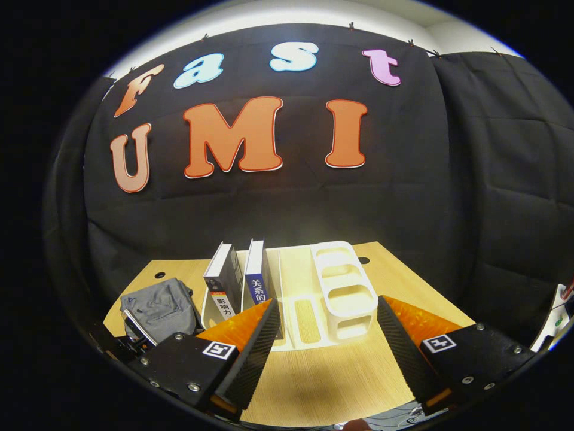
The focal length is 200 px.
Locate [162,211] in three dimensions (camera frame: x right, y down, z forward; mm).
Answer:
(-562, -24, 716)

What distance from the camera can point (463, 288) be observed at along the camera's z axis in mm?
591

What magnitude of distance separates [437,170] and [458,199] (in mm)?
197

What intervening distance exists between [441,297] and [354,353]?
0.35 metres

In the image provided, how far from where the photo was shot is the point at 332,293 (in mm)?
363

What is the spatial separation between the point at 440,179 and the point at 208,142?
3.441 feet

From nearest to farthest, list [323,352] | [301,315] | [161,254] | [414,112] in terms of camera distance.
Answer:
[323,352] < [301,315] < [414,112] < [161,254]

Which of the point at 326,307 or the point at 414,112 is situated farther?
the point at 414,112

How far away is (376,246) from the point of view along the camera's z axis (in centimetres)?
79.1

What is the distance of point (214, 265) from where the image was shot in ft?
1.11

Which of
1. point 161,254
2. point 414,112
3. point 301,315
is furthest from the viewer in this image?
point 161,254

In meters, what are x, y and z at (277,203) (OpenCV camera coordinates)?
(-0.036, -0.052, 0.718)

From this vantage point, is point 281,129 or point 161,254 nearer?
point 281,129

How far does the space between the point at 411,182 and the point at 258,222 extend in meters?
0.69

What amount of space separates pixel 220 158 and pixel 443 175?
1.01 m

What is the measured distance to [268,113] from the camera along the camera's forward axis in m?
0.57

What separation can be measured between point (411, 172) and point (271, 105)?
0.65m

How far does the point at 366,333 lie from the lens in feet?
1.08

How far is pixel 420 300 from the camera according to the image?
41.7cm

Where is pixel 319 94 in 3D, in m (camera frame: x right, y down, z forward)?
(0.093, -0.502, 0.556)

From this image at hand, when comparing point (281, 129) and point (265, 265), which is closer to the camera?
point (265, 265)

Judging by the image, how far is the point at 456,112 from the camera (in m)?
0.50

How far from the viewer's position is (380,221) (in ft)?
2.57
